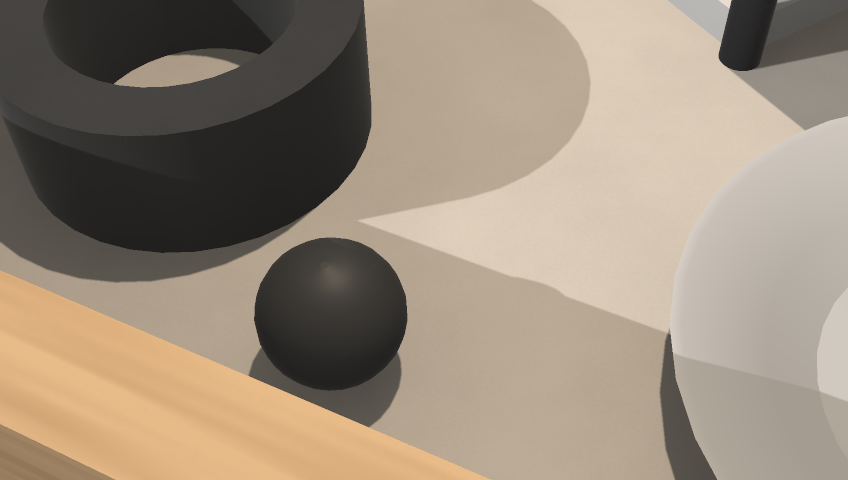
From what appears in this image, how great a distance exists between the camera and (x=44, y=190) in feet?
1.063

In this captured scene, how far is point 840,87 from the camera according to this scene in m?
0.365

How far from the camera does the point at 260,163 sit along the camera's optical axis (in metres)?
0.305

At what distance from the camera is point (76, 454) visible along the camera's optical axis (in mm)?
135

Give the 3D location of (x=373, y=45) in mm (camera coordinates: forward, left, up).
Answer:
(384, 18, 69)

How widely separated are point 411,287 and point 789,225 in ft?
0.359

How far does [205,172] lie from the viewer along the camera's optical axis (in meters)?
0.299

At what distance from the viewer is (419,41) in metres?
0.385

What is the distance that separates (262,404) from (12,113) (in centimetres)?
19.5

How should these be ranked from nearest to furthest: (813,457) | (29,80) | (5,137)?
(813,457), (29,80), (5,137)

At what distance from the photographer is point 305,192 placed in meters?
0.325

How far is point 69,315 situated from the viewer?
14.9cm

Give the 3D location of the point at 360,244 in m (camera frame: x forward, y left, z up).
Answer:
(0.279, 0.016, -0.001)

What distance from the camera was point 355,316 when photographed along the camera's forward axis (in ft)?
0.863

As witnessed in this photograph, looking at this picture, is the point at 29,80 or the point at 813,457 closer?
the point at 813,457

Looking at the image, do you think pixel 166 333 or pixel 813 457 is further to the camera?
pixel 166 333

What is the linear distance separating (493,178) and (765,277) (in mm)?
89

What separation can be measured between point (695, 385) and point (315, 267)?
0.098 meters

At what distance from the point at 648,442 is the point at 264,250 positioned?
0.125 m

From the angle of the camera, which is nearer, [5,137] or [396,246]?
[396,246]

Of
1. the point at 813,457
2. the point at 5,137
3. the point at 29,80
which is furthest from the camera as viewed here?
the point at 5,137

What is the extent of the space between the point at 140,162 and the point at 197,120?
0.066 ft

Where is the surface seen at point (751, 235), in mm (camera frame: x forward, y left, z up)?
(301, -91, 1)
